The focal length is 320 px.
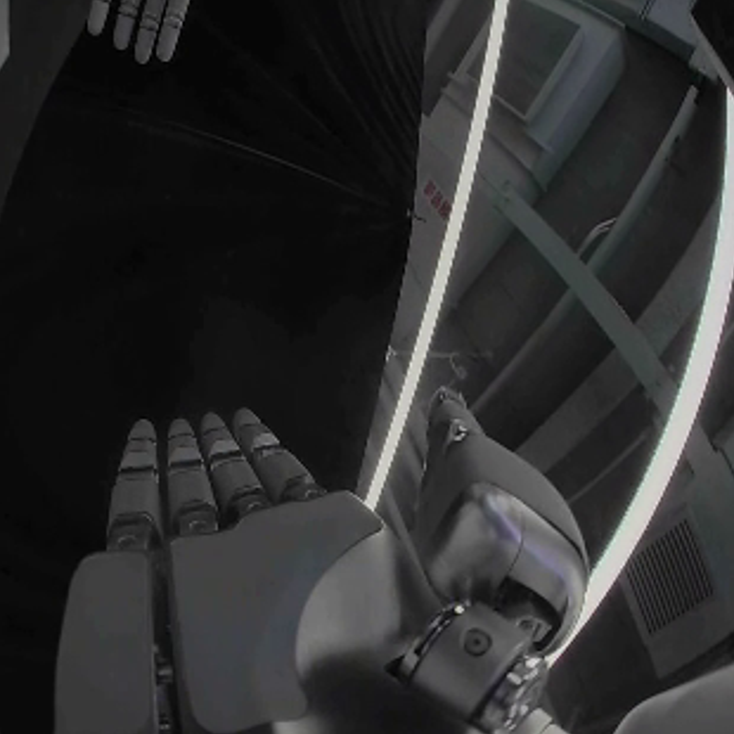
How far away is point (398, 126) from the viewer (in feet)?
3.596

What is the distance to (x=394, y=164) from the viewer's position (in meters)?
1.115

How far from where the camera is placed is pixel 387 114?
103.5 cm

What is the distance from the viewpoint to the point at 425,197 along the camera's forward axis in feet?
8.115
